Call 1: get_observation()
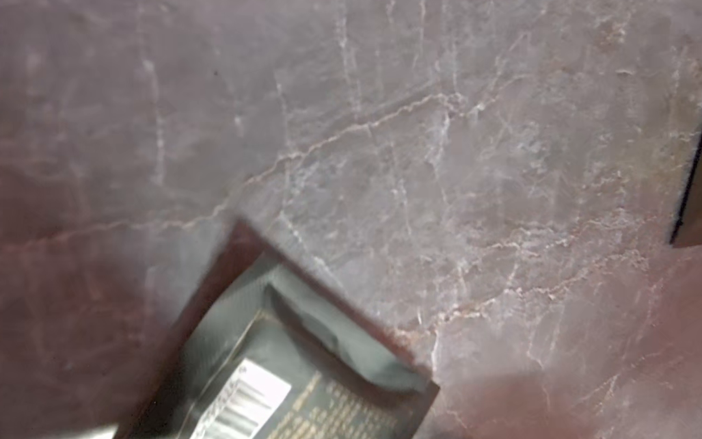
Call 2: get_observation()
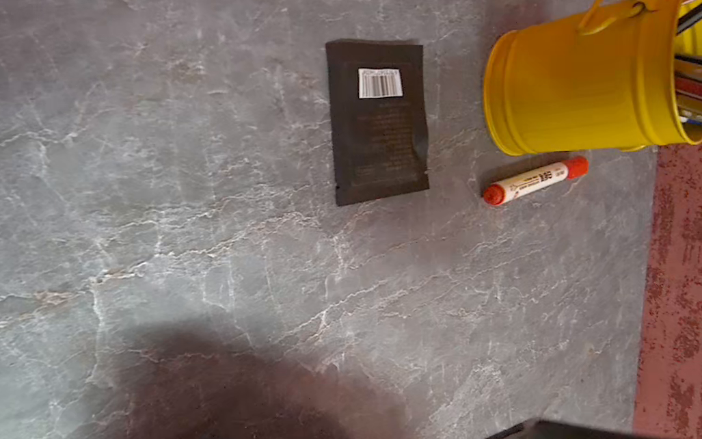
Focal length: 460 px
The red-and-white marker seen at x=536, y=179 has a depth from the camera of 42 centimeters.
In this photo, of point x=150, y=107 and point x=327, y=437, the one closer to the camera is point x=150, y=107.
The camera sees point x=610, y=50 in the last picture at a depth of 32 centimeters.
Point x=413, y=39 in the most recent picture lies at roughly 33 centimeters from the camera.
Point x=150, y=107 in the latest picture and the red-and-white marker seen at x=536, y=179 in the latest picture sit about 32 centimeters from each other.
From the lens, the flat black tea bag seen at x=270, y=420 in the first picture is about 12 centimeters away.
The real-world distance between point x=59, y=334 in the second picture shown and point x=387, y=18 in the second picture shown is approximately 26 centimeters.
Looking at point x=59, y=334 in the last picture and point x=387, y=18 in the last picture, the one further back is point x=387, y=18 in the last picture.
